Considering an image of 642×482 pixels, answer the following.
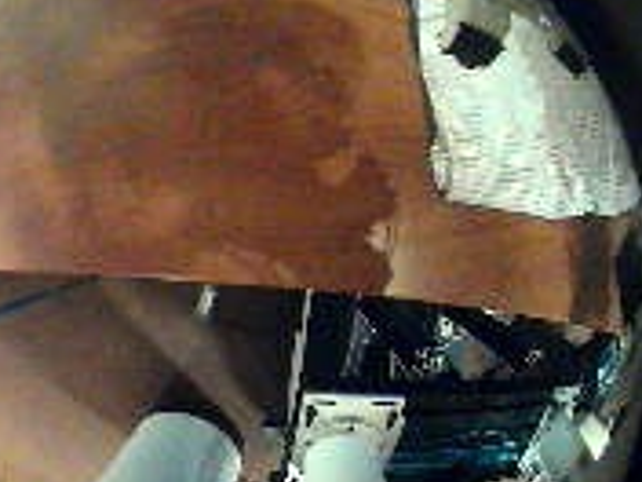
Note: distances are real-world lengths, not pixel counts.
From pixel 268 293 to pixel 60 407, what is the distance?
1375mm

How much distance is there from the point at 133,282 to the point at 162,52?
0.940 metres

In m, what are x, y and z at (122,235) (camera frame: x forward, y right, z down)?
(0.214, -0.181, -0.013)

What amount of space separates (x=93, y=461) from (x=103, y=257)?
178.3 centimetres

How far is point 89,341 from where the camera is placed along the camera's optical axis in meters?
0.844

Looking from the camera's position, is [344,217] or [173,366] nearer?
[344,217]

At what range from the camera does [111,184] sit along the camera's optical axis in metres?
0.209

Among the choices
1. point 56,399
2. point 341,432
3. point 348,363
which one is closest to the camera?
point 341,432

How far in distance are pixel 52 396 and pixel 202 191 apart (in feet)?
5.430

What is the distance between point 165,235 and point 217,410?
106.4 cm

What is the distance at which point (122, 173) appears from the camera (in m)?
0.211

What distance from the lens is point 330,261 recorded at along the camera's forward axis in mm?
245

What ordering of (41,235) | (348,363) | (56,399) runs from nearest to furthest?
(41,235)
(348,363)
(56,399)

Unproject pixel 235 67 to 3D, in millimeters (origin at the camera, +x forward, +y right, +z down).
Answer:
(225, -57, -156)

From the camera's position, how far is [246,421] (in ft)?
3.231

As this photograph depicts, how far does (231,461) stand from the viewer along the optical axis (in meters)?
0.836

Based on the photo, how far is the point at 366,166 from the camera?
9.68 inches

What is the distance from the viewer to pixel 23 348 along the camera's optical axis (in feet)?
2.510

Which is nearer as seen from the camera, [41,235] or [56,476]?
[41,235]

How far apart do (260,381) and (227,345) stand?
20.1 centimetres

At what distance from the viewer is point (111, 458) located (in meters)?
0.892

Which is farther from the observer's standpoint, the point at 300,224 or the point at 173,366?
the point at 173,366

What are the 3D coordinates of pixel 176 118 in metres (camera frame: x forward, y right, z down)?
(0.218, -0.114, -0.116)
